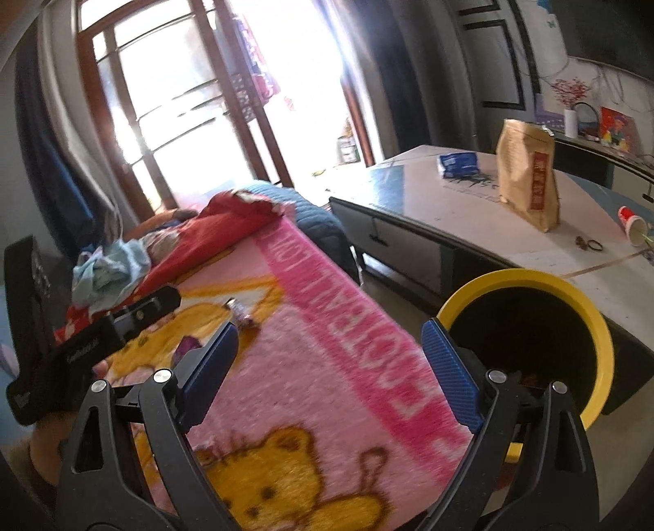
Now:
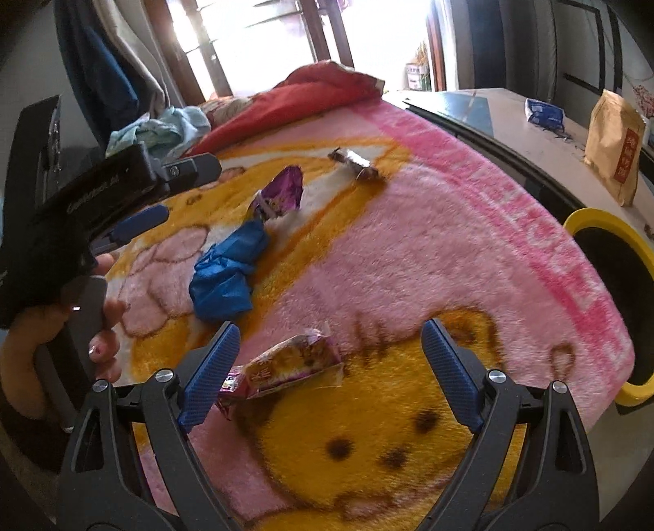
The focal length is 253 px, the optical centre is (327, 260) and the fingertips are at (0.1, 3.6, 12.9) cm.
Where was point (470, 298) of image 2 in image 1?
[297, 420]
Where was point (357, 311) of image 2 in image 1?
[231, 430]
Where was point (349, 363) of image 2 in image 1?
[226, 459]
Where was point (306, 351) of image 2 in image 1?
[204, 453]
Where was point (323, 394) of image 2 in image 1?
[216, 475]
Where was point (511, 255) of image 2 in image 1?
[338, 382]
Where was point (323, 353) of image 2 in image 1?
[211, 454]
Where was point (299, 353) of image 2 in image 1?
[201, 453]
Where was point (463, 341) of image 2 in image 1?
[289, 448]
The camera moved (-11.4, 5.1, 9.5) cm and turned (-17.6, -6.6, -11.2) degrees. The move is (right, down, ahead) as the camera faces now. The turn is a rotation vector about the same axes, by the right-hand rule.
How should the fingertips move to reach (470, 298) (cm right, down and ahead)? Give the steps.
In image 1: (297, 420)
Lens distortion: too large to triangulate
Estimated depth ≈ 14.0 cm
Right of the camera ≈ 9.1 cm
Down from the camera ≈ 2.4 cm
From the fingertips = (right, down, depth) - fingertips = (9.1, 2.4, 14.0) - (0.1, 3.6, 12.9) = (9.0, -1.2, 1.1) cm
Between the fingers? no
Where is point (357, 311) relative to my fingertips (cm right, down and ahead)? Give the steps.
In image 1: (231, 430)
Lens distortion: too large to triangulate
Estimated depth ≈ 15.5 cm
Right of the camera = (x - centre x) * depth / focal length = (357 - 327) * 15.5 / 253 = 1.8 cm
Down from the camera = (y - centre y) * depth / focal length = (311 - 260) * 15.5 / 253 = 3.1 cm
From the fingertips = (right, down, depth) - fingertips = (1.8, 3.1, 15.5) - (0.1, 3.6, 12.9) = (1.7, -0.5, 2.6) cm
Between the fingers? no
